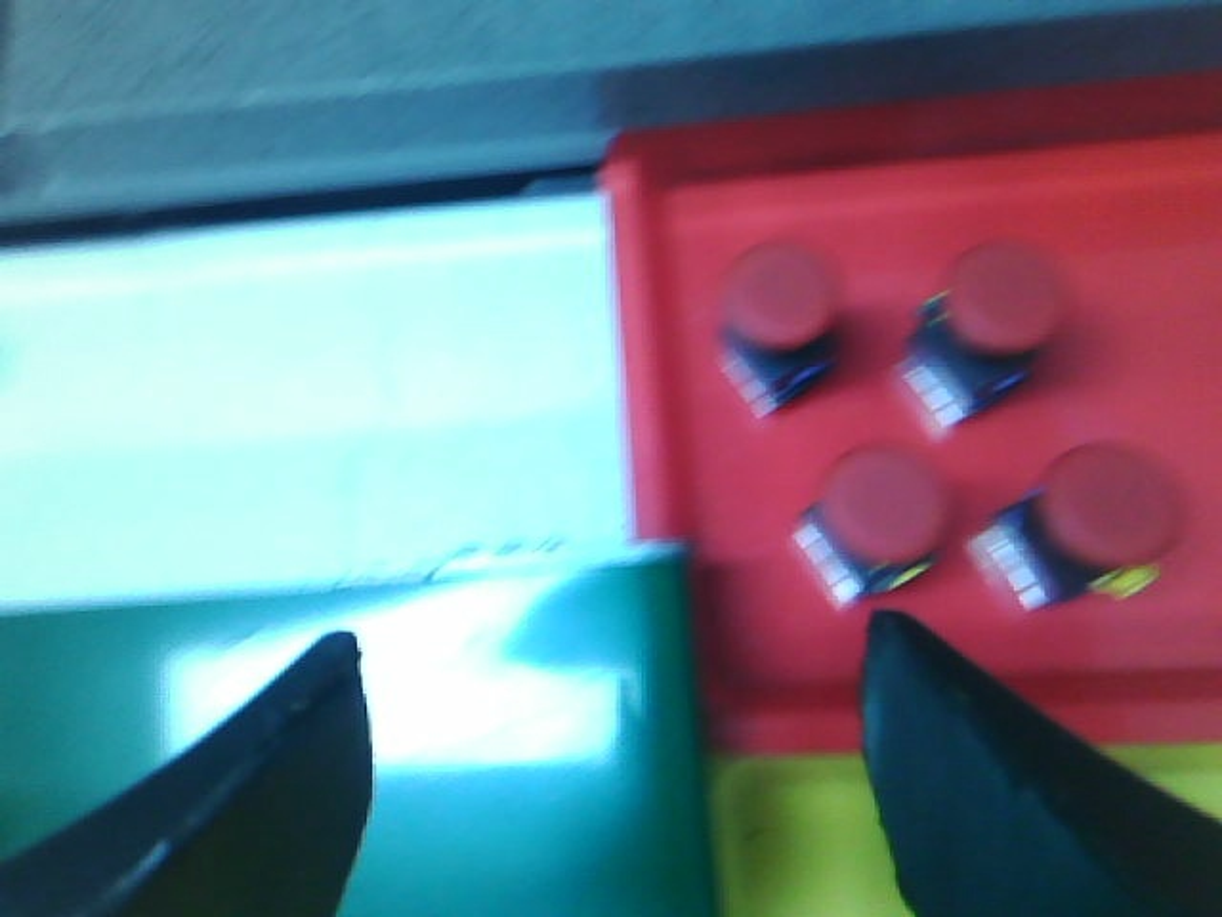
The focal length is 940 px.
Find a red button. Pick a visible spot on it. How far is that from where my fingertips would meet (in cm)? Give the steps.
Where the fingertips would meet: pixel (629, 694), depth: about 11.7 cm
Red button: pixel (1110, 505), depth: about 27.7 cm
Forward = object depth - fingertip depth = 27.7 - 11.7 = 16.0 cm
Right of the fingertips: about 14.4 cm
Down from the fingertips: about -1.2 cm
Distance = sqrt(forward^2 + right^2 + down^2) = sqrt(16.0^2 + 14.4^2 + (-1.2)^2) = 21.6 cm
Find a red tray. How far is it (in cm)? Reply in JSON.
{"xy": [888, 190], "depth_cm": 39.4}
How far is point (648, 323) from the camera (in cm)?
35.8
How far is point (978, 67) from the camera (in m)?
0.326
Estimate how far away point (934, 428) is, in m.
0.363
